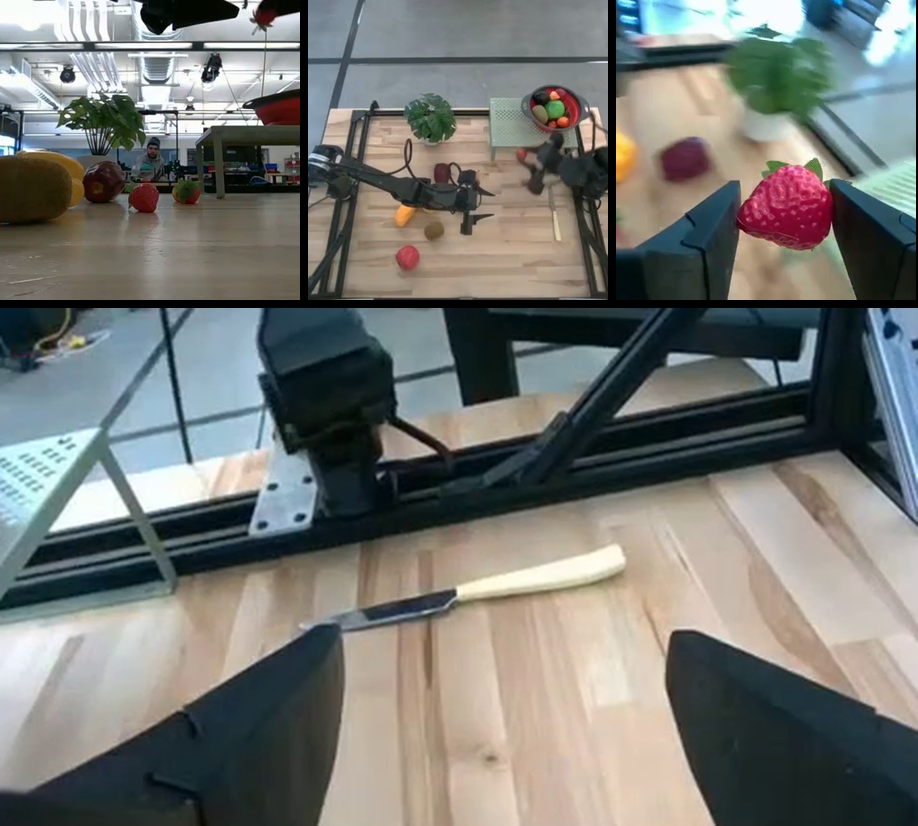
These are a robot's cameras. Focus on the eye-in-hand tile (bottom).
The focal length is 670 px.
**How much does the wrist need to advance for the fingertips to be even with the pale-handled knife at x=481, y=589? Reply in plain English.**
The approach-axis offset between the TCP and the pale-handled knife at x=481, y=589 is 0.30 meters.

